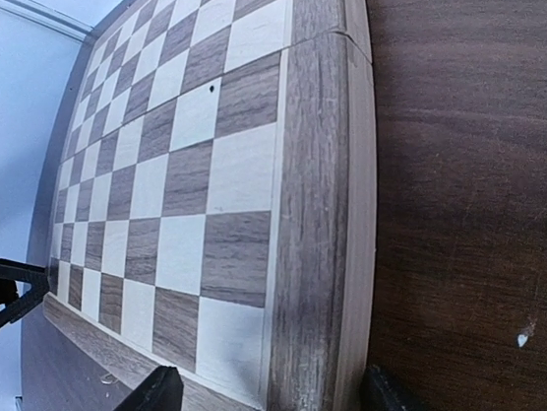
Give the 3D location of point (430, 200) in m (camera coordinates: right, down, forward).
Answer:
(0.048, -0.002, 0.095)

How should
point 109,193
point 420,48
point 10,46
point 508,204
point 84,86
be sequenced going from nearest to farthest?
1. point 508,204
2. point 420,48
3. point 109,193
4. point 84,86
5. point 10,46

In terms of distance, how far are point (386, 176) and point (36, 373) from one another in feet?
1.606

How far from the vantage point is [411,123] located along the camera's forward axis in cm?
10.3

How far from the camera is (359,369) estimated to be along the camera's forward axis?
8.9 centimetres

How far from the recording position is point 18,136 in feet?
1.471

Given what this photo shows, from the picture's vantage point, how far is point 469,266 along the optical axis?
0.084m

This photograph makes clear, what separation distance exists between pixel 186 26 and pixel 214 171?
100mm

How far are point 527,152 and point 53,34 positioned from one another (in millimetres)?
694

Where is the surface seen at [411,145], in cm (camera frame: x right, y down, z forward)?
(4.5, -2.0, 10.2)

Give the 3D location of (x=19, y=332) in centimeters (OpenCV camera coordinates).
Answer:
(-43.4, 21.8, 42.6)

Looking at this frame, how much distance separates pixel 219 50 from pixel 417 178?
10.1 centimetres

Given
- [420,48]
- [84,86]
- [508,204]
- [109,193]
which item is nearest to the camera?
[508,204]

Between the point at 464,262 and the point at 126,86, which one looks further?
the point at 126,86

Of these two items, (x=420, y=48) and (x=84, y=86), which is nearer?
(x=420, y=48)

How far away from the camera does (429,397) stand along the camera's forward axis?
0.082 m

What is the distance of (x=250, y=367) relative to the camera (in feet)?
0.322

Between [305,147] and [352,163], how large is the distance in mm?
16

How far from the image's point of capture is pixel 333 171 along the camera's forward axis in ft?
0.306

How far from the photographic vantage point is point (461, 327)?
0.267 ft

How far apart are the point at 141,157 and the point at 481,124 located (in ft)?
0.505

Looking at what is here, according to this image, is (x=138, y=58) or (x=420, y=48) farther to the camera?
(x=138, y=58)

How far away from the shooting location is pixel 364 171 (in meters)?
0.098
